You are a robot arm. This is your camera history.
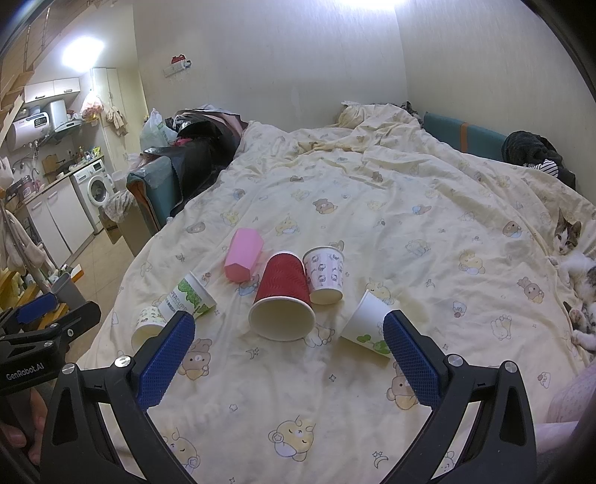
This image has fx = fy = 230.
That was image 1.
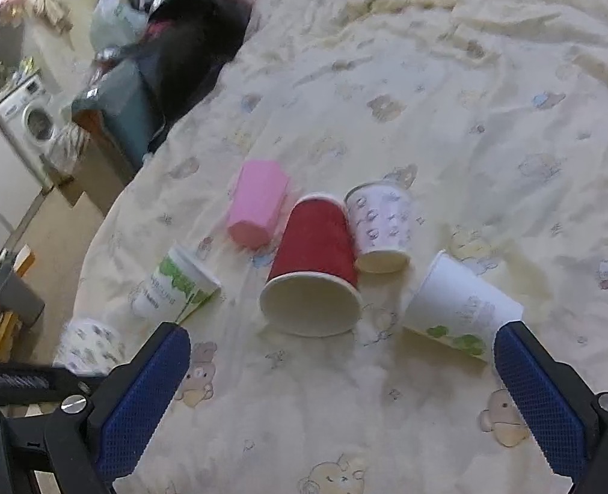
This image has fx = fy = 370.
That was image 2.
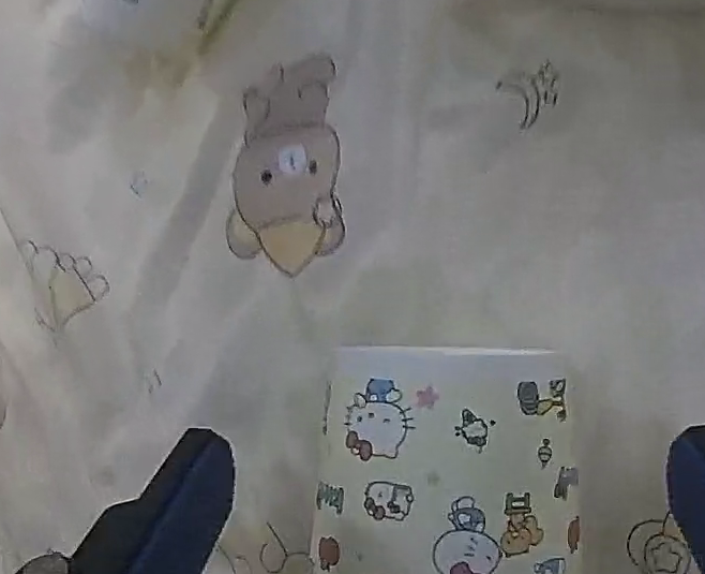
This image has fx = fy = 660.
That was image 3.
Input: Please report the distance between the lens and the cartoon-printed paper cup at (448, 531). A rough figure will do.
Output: Roughly 11cm
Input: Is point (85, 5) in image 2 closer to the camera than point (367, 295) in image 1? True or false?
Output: False
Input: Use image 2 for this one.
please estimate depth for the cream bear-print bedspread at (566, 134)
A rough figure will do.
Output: Roughly 36cm
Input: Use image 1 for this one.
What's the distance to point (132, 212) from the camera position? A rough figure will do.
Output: Roughly 77cm
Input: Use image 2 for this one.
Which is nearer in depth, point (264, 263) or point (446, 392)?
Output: Point (446, 392)
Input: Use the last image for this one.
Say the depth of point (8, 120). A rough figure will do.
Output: Roughly 27cm
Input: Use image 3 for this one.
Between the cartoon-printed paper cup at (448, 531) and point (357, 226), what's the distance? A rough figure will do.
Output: Roughly 10cm
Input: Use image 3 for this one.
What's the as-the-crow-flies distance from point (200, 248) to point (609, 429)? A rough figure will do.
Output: Roughly 15cm
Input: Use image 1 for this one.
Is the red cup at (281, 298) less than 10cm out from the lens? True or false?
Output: False
